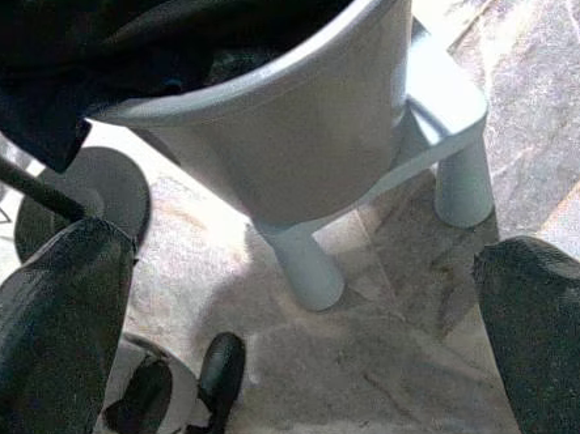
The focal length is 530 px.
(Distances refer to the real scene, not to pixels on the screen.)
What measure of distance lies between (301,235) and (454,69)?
259 millimetres

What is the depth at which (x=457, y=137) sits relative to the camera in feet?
1.980

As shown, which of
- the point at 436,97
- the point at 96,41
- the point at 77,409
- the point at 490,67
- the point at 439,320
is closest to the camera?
the point at 77,409

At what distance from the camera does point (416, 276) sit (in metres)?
0.802

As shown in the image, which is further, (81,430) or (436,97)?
(436,97)

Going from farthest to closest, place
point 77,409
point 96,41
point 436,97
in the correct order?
point 436,97 → point 96,41 → point 77,409

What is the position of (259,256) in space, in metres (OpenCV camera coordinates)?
(-0.049, 0.069, 0.876)

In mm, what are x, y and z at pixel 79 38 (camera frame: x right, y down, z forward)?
(-123, -104, 307)

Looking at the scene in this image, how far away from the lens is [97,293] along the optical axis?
80 millimetres

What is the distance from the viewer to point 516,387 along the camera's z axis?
0.283 ft

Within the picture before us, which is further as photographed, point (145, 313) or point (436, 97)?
point (145, 313)

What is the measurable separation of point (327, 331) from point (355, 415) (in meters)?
0.128

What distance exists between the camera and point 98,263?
0.273ft

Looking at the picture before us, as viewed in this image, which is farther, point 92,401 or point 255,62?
point 255,62

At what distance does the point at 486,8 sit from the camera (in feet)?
3.005

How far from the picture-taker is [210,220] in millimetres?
921

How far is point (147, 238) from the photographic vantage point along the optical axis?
946mm

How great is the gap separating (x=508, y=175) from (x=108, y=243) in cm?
81.6

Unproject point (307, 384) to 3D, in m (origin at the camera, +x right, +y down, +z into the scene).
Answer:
(0.027, 0.258, 0.793)

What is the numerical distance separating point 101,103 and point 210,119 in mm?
71

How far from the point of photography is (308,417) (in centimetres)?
77.8

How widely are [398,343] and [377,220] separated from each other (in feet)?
0.636

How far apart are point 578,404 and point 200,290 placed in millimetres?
843
